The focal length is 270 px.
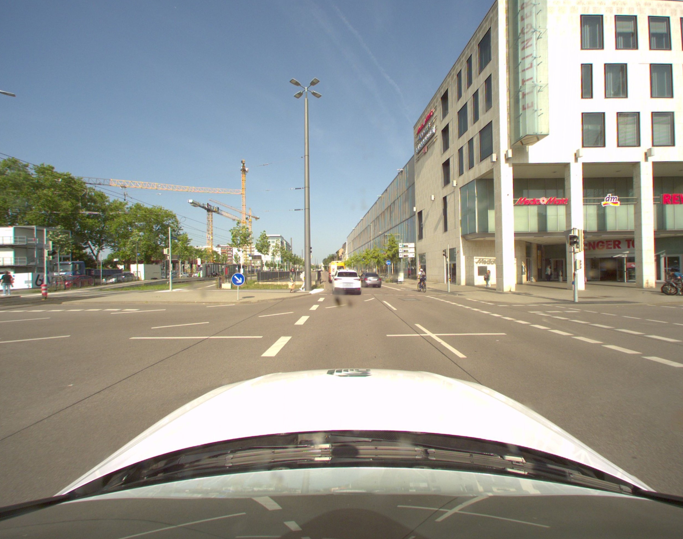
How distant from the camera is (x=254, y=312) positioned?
10.3m

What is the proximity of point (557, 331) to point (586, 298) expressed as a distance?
37.9ft

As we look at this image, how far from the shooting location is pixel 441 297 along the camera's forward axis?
52.4 feet

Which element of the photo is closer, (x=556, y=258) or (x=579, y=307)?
(x=579, y=307)

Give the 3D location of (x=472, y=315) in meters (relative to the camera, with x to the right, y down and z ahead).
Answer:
(4.56, 1.59, 9.19)

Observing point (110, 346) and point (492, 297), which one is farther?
point (492, 297)

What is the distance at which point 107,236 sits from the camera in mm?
58654

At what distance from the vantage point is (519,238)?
23.6m

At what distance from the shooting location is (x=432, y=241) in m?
30.9

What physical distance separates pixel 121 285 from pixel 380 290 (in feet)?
85.4

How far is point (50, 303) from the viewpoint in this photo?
1334 cm

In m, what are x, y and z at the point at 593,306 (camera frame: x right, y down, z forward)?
(11.38, 1.63, 11.85)

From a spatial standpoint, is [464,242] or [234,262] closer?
[464,242]

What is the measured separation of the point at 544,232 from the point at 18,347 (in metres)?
29.7

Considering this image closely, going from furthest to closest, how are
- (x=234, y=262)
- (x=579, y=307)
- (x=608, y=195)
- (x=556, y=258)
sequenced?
(x=234, y=262), (x=556, y=258), (x=608, y=195), (x=579, y=307)

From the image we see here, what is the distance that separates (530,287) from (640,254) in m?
7.12

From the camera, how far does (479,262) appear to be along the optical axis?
24834 mm

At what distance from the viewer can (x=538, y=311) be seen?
33.3ft

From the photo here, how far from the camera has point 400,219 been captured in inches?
1732

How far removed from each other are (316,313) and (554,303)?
11.8 meters

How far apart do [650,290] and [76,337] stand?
2983cm

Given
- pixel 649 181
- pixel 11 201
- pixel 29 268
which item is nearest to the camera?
pixel 649 181

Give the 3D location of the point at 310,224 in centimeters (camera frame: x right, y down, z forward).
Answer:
(-223, -320, 1941)
